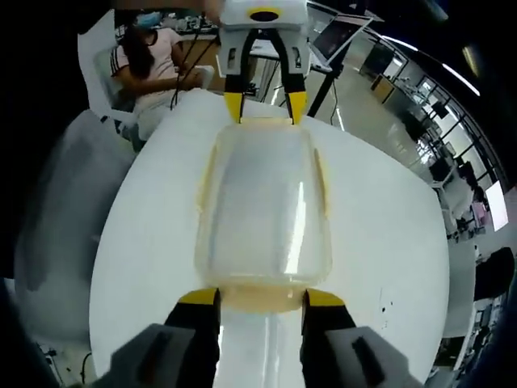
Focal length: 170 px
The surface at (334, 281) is 0.0 inches above the table.
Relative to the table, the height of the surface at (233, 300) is 5.2 inches.
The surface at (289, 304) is 5.6 inches above the table.
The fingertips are 5.0 inches off the table.
